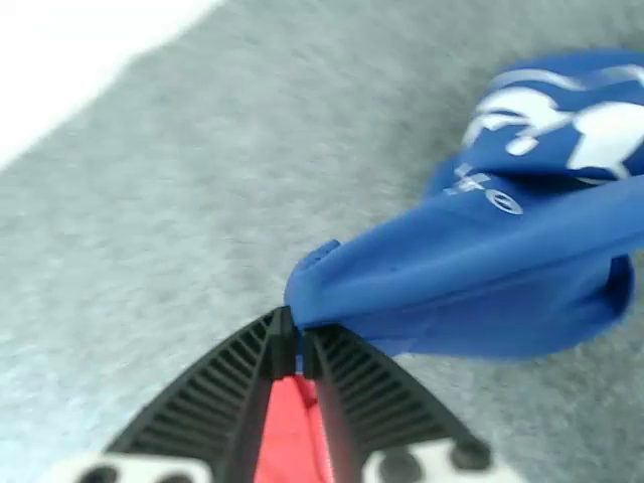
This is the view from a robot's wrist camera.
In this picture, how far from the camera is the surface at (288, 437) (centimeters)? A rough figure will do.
30 centimeters

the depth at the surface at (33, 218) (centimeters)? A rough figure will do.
40 centimeters

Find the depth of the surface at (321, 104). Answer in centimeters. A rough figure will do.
33 centimeters

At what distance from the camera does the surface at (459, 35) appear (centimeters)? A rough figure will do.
31 centimeters

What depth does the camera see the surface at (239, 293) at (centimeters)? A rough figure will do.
33 centimeters

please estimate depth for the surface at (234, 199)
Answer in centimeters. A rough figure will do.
34 centimeters

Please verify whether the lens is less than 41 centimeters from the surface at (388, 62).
Yes

